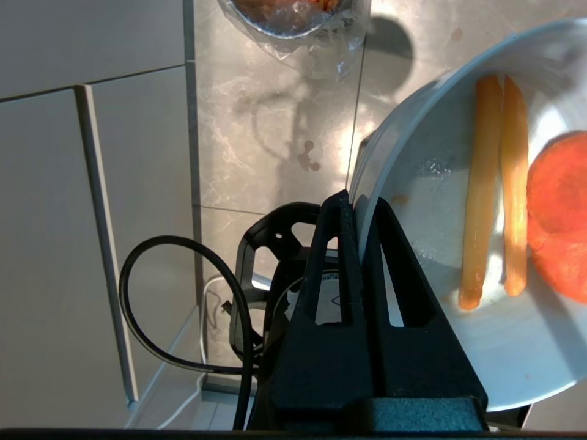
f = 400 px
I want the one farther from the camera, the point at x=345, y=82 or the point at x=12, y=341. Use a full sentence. Looking at the point at x=345, y=82 and the point at x=12, y=341, the one further back is the point at x=345, y=82.
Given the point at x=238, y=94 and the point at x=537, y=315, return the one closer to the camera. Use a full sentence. Out of the point at x=238, y=94 and the point at x=537, y=315, closest to the camera is the point at x=537, y=315.
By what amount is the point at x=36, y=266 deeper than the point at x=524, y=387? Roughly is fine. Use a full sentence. Depth-wise, the point at x=36, y=266 exceeds the point at x=524, y=387 by 314 mm.
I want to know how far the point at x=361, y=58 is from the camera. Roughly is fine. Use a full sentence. In camera coordinates, the point at x=361, y=58 has a depth of 847 mm.
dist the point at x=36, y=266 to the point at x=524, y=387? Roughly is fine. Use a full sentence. The distance from the point at x=36, y=266 to the point at x=524, y=387 is 514 mm.
